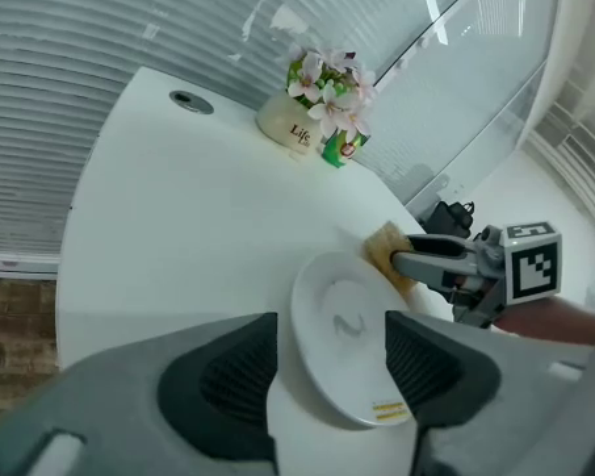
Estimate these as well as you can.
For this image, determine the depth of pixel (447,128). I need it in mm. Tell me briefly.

In camera coordinates, pixel (447,128) has a depth of 741 millimetres.

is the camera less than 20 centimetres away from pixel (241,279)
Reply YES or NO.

YES

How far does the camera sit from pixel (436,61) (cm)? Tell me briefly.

Pixel (436,61) appears at a camera distance of 39.9 centimetres.

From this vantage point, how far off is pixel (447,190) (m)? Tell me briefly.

Measured from the camera, pixel (447,190) is 1.584 metres away.

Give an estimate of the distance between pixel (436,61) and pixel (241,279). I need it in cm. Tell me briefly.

The vector from pixel (436,61) to pixel (241,279) has a length of 81.6 centimetres.

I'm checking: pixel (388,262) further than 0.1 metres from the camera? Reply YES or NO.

YES

